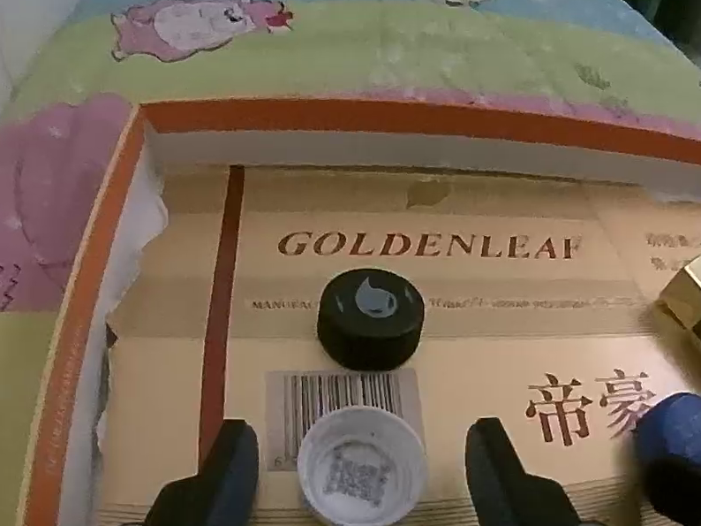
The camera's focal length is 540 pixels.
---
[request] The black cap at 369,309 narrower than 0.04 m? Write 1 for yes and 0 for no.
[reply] 1
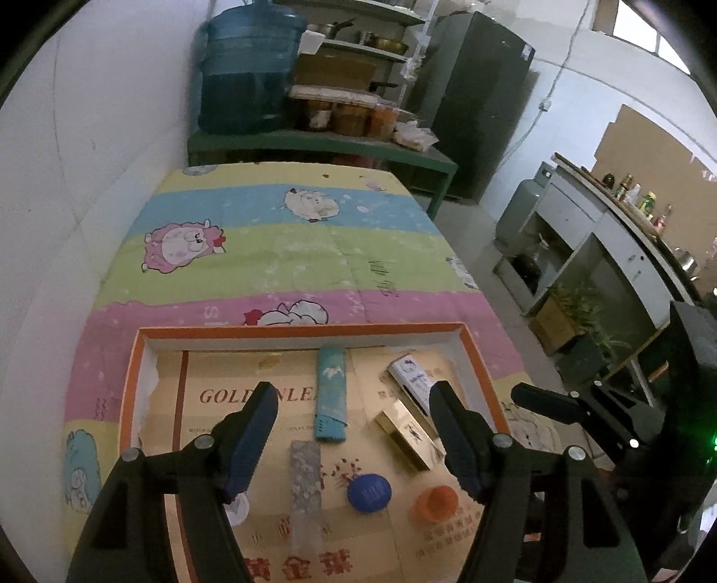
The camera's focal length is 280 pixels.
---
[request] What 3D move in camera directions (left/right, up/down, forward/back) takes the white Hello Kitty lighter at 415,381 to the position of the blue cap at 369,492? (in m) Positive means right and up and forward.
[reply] [-0.042, -0.062, -0.070]
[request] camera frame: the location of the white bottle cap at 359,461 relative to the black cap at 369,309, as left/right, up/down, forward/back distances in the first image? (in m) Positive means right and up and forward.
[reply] [-0.003, -0.038, -0.015]
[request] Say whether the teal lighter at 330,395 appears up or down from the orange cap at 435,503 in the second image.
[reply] up
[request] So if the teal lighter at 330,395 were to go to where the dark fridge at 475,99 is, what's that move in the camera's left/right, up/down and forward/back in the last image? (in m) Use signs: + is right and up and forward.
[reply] [+0.816, +1.472, +1.077]
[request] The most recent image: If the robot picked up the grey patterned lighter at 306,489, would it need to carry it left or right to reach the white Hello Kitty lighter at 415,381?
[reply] right
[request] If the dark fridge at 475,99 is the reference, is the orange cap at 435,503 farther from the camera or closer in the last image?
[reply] closer
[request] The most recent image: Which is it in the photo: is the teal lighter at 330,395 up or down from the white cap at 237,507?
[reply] up
